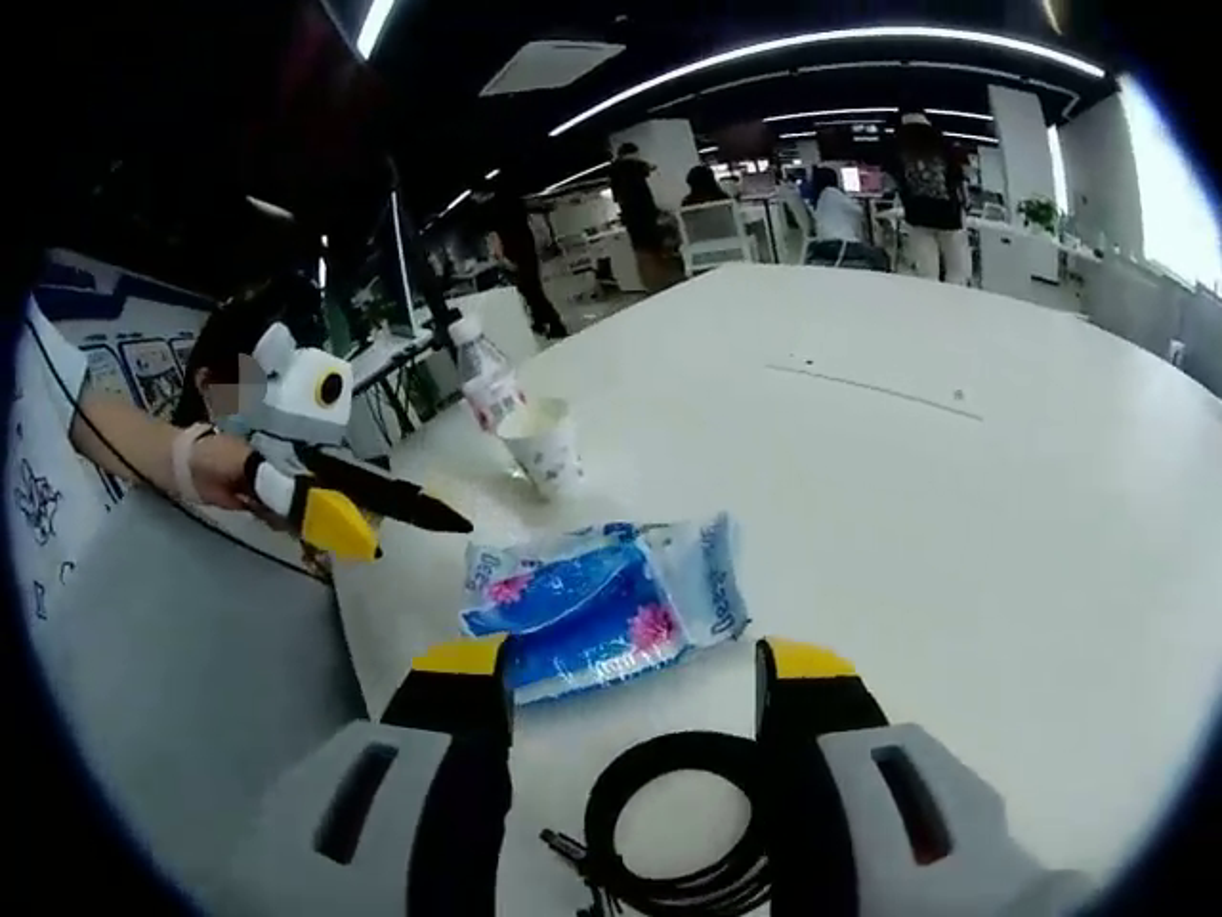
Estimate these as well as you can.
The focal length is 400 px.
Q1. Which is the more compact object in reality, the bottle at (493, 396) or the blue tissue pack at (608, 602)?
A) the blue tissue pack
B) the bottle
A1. B

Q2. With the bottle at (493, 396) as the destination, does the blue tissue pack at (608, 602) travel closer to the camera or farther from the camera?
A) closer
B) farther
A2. B

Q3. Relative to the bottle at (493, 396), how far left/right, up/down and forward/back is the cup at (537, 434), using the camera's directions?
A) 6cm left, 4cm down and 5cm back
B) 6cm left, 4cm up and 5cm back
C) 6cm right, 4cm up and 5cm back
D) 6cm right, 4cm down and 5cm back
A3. D

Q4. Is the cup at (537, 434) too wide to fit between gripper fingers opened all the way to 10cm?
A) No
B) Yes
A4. A

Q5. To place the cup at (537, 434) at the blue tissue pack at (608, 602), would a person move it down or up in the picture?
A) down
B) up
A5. A

